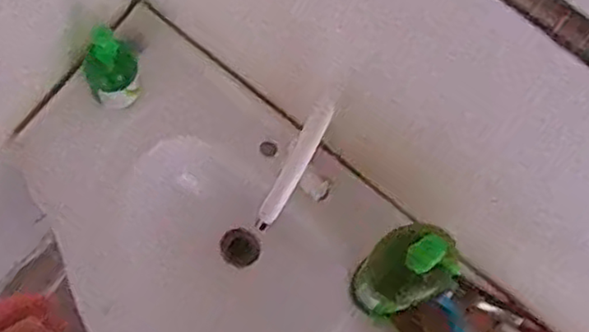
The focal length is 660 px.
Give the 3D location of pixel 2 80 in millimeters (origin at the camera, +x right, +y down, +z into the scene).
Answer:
(-435, -127, 967)

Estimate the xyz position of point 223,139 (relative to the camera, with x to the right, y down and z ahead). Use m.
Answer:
(-0.113, -0.040, 1.035)

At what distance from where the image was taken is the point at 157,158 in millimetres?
1032

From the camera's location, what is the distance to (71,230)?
1013 mm

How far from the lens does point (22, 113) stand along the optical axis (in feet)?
3.35

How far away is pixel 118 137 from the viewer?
1029mm

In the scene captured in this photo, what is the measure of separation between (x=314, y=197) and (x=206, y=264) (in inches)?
7.96

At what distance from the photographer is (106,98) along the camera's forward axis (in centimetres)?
102.6

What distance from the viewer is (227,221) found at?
104.5 cm

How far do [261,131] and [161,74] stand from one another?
0.579 ft

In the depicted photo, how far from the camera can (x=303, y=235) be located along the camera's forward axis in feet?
3.41

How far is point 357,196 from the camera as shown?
1.02 m

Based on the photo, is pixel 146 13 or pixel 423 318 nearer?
pixel 423 318

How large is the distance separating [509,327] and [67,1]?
0.80m

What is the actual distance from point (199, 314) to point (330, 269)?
0.716 feet

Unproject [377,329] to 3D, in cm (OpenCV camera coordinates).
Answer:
(12.2, 24.6, 98.6)

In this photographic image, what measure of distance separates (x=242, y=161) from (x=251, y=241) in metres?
0.13

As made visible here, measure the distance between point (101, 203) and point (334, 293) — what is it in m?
0.39

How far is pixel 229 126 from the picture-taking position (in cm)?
103.2
